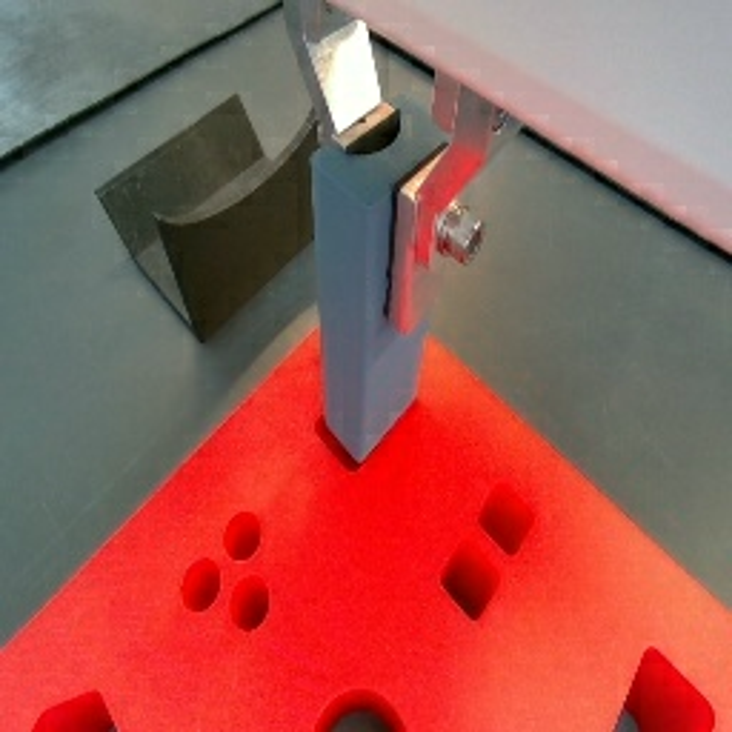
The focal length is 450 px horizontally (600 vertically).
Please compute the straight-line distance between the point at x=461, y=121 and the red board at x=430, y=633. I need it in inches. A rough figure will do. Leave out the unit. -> 5
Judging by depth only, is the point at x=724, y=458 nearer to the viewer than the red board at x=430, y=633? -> nope
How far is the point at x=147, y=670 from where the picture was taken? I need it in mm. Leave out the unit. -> 156
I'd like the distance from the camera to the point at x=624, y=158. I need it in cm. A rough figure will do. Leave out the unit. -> 6
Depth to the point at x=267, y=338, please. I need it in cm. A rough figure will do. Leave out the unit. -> 28
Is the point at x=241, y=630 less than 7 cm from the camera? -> nope
